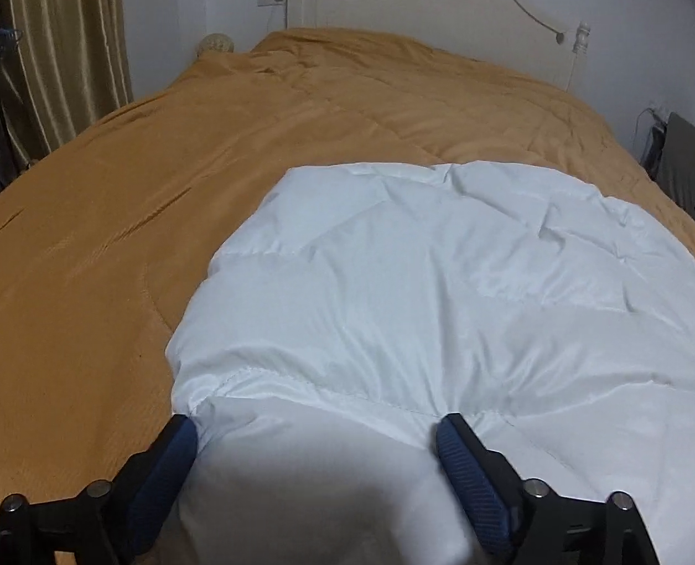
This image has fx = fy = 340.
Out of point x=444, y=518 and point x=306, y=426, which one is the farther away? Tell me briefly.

Farther: point x=306, y=426

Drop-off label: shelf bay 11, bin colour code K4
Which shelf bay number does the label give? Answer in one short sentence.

The label gives shelf bay 11.

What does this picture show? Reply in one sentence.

A gripper's two dark fingers are at a puffy white quilt lying on a bed with an orange-brown cover.

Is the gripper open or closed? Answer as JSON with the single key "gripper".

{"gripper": "open"}

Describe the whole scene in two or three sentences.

A bed with an orange-brown cover fills most of the view, with a puffy white quilt bunched on top of it in front of the gripper. A pale headboard stands against a light wall at the far end. Shiny gold-coloured curtains hang at the upper left.

